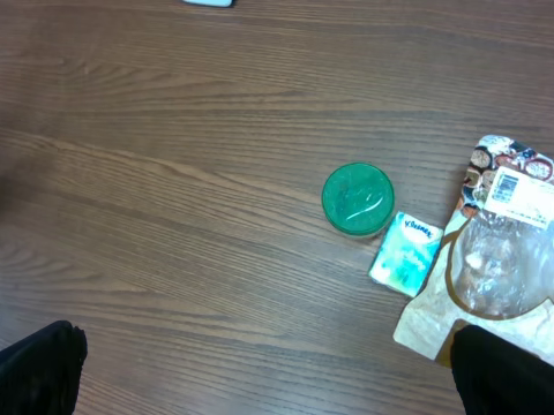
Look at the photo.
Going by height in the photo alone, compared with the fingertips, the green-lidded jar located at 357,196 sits higher.
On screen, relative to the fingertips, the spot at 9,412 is lower.
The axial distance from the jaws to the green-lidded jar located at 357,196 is 0.243 m.
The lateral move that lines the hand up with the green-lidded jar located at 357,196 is 0.072 m right.
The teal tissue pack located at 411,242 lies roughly 0.311 m from the fingertips.
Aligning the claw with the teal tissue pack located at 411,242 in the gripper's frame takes 0.134 m right and 0.118 m down.
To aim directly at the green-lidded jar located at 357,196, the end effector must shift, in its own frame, down.
